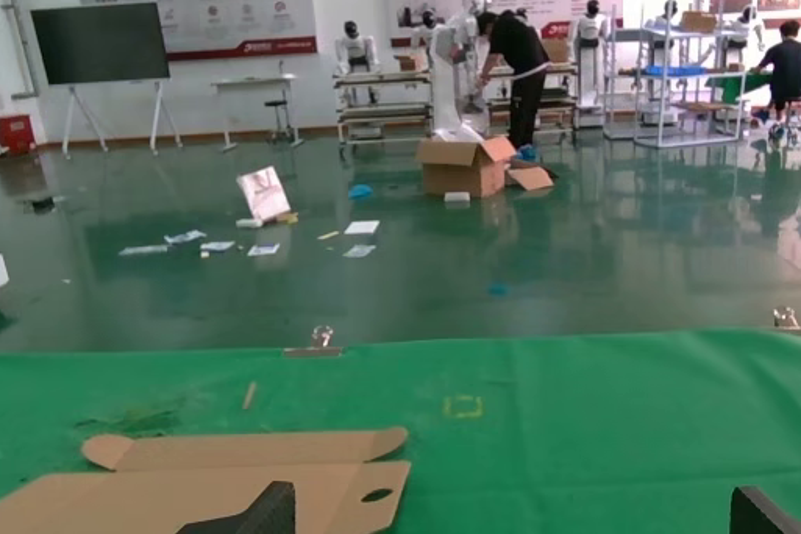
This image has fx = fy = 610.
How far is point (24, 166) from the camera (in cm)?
628.5
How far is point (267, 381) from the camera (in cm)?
70.3
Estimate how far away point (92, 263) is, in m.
3.615
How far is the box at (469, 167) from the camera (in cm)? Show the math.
Physical size ≈ 60.7 cm
Edge pixels: (424, 169), (503, 166)
Size in pixels = √((503 − 424)² + (169 − 166)²) = 79 px
Depth = focal length × physical size ÷ size in pixels = 610 × 60.7 ÷ 79 = 468.7 cm
